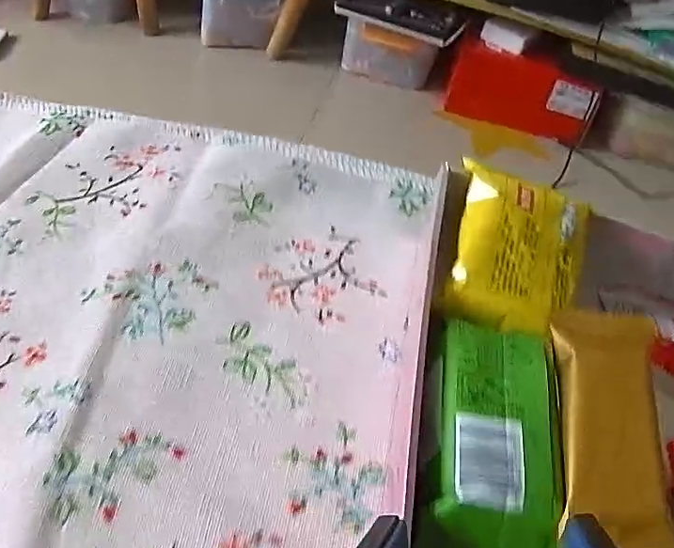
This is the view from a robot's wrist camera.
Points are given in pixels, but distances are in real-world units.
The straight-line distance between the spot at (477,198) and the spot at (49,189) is 8.0 inches.
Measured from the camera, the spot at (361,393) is 10.6 inches away.
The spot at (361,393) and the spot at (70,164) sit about 7.5 inches from each other.
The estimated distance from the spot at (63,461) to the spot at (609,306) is 10.0 inches.
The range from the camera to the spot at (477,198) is 11.1 inches.
